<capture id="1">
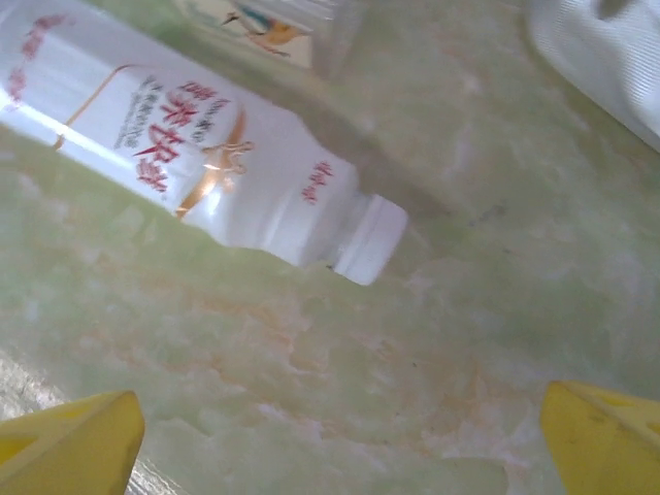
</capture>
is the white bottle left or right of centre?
Left
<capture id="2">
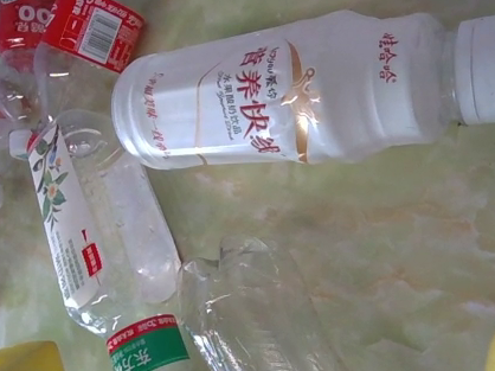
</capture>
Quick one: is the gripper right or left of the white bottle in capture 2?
Left
